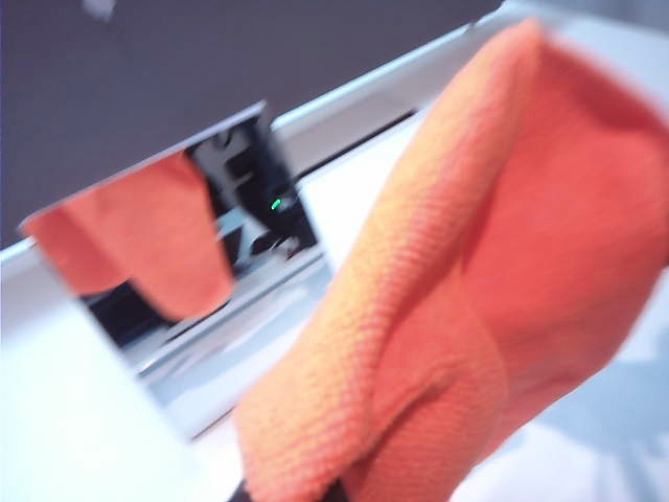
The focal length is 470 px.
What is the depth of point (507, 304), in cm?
12.1
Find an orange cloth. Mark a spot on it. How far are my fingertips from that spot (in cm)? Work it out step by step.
Where the fingertips would meet: at (296, 442), depth ≈ 9.5 cm
Orange cloth: at (140, 227), depth ≈ 33.8 cm
Forward = object depth - fingertip depth = 33.8 - 9.5 = 24.3 cm
Right of the fingertips ≈ -13.5 cm
Down from the fingertips ≈ -5.5 cm
Straight-line distance = sqrt(forward^2 + right^2 + down^2) = sqrt(24.3^2 + (-13.5)^2 + (-5.5)^2) = 28.3 cm
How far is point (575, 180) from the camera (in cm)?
12.8
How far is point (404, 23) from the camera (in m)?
0.817
